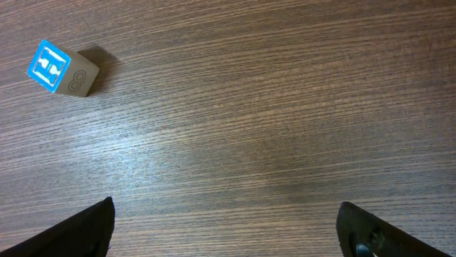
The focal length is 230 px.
What lateral correction lines the TCP up with the ball-printed cube? Roughly is fine. 125 mm to the left
Is the ball-printed cube still farther away than 230 mm along the line the tool tip is pointing? (Y/N) N
Should the gripper go up or down in the onboard camera view so it's aimed squarely at the ball-printed cube? up
